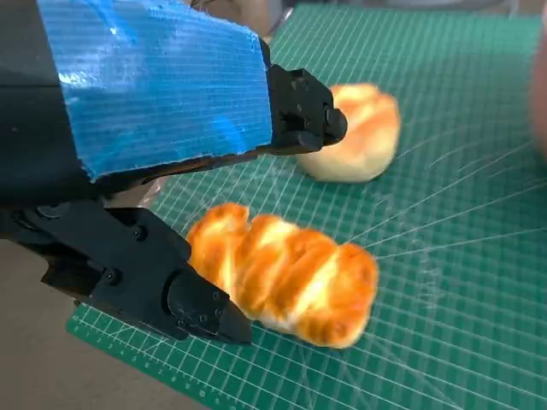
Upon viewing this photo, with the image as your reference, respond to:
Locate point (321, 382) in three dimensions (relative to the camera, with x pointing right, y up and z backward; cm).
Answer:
(2.7, -9.4, -17.9)

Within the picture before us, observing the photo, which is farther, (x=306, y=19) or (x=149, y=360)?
(x=306, y=19)

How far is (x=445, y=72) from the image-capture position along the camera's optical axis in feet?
1.020

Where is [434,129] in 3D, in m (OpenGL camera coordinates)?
(0.133, 0.064, -0.273)

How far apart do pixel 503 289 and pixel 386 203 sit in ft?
0.282

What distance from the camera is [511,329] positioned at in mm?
181

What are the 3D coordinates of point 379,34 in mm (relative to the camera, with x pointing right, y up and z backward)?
(116, 187, -359)

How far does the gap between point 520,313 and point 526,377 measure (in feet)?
0.110

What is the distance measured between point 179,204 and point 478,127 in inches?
9.69

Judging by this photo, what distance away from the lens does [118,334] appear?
8.24 inches

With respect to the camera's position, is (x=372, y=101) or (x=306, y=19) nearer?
(x=372, y=101)

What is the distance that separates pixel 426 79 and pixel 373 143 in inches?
5.33

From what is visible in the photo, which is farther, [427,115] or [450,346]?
[427,115]

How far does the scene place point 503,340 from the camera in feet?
0.586

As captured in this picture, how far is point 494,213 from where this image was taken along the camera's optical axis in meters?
0.222

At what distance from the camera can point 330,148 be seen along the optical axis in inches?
9.02

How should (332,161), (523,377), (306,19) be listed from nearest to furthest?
(523,377) < (332,161) < (306,19)

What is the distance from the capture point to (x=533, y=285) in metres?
0.193

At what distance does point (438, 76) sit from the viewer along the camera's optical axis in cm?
30.9

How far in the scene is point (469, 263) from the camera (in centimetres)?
20.5

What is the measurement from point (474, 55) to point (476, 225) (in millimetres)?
198

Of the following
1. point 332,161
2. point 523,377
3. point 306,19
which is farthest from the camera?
point 306,19

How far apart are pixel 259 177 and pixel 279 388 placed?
0.151m
